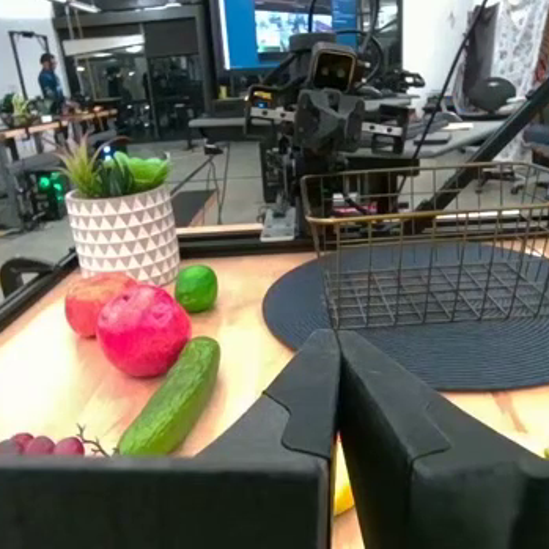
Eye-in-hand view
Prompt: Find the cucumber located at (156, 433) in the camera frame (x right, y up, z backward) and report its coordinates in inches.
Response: (-3.3, -4.2, -13.2)

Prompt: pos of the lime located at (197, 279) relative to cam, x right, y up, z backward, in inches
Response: (-3.8, -0.4, -22.4)

